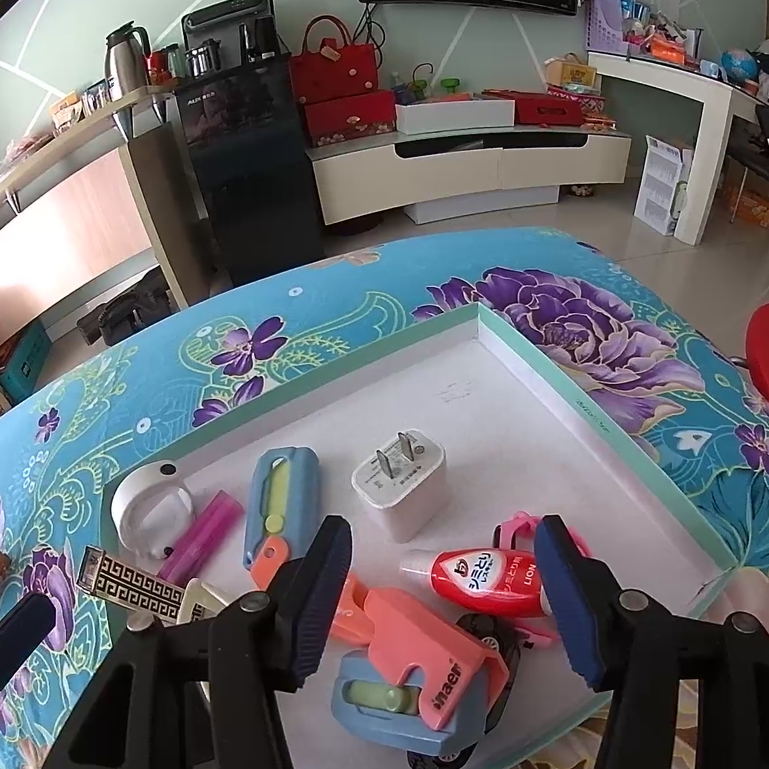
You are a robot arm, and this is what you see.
> Sorting the blue cutter at (278, 495) and the coral cutter at (422, 656) by pixel row counted from the top, smallest first, which ends up first in the list: the coral cutter at (422, 656) or the blue cutter at (278, 495)?
A. the blue cutter
B. the coral cutter
A. the blue cutter
> Measuring horizontal pixel position from the image's left edge, is the white plug charger at (399, 486) farther from that edge than the blue cutter at (278, 495)?
A. no
B. yes
B. yes
> If a sideways scanning beam hits the blue cutter at (278, 495) after the red-capped small bottle at (480, 576), is it travelling toward the left or right?
A. left
B. right
A. left
